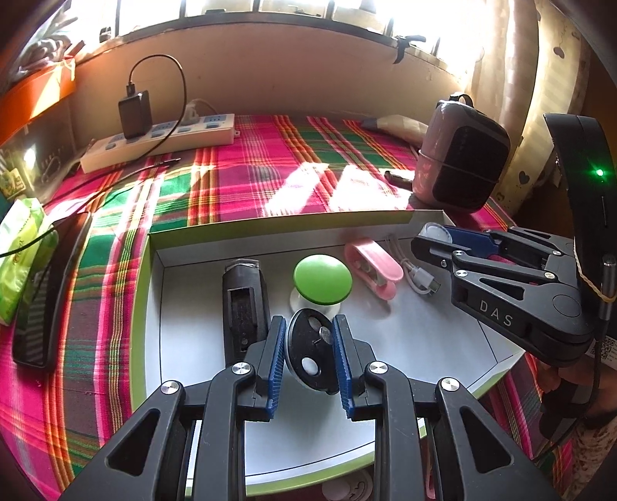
* **closer: the surface at [326, 81] or the surface at [477, 156]:** The surface at [477, 156]
* **distance camera to the surface at [441, 98]:** 16.9 inches
* **depth at the surface at [320, 284]:** 5.0 inches
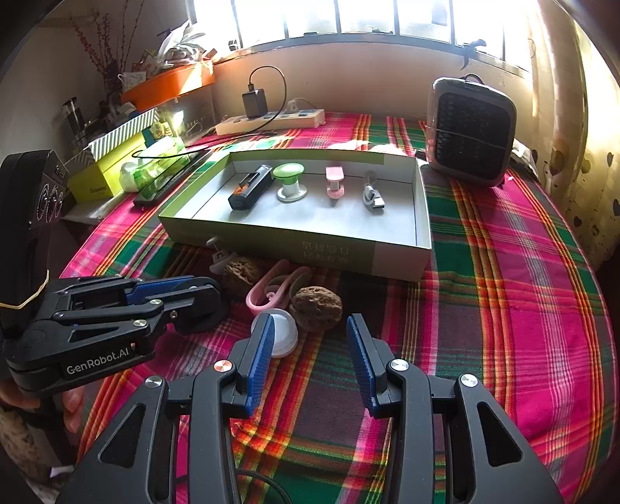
* **closer: the surface at [322, 192] or the surface at [199, 368]:** The surface at [199, 368]
* **distance camera to the surface at [302, 235]:** 6.3 inches
* **depth at the surface at [407, 224]:** 8.1 inches
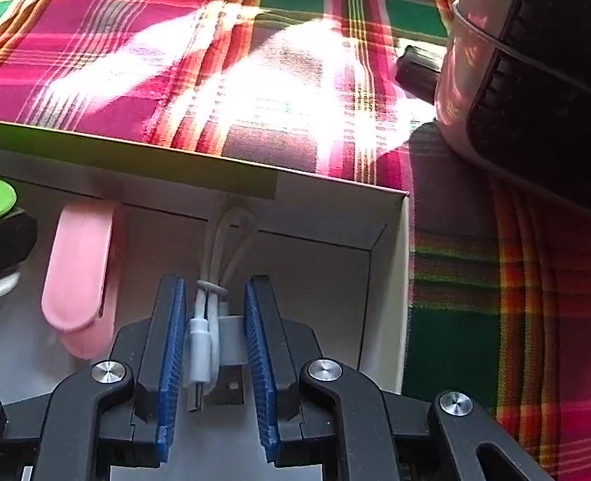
* **closer: the surface at [244, 221] or the surface at [321, 156]:** The surface at [244, 221]
* **distance camera to the surface at [22, 131]:** 4.6 inches
* **depth at the surface at [160, 425]:** 2.9 inches
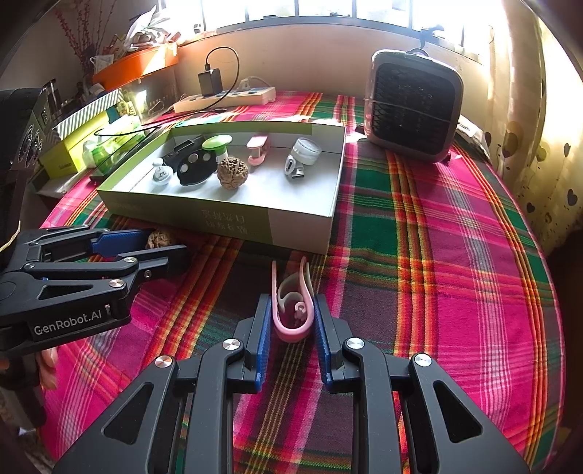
* **closer: the surface at [403, 275] or the surface at [222, 344]:** The surface at [222, 344]
* **distance camera to the surface at [254, 88]:** 16.5 inches
* **depth at the surface at [171, 209]:** 6.1 inches
